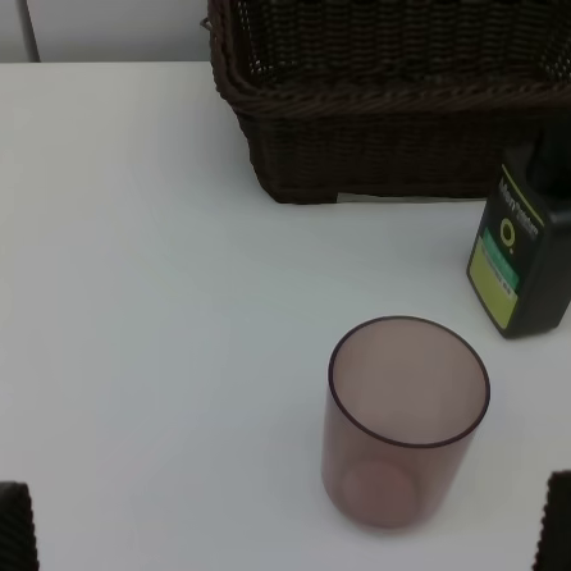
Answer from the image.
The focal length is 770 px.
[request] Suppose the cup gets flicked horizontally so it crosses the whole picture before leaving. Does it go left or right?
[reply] Left
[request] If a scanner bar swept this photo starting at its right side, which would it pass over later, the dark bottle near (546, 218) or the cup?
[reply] The cup
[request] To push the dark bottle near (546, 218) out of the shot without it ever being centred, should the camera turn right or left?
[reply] Left
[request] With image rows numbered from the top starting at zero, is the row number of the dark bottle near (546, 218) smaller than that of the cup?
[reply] Yes
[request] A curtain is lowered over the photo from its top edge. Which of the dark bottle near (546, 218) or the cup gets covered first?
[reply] The dark bottle
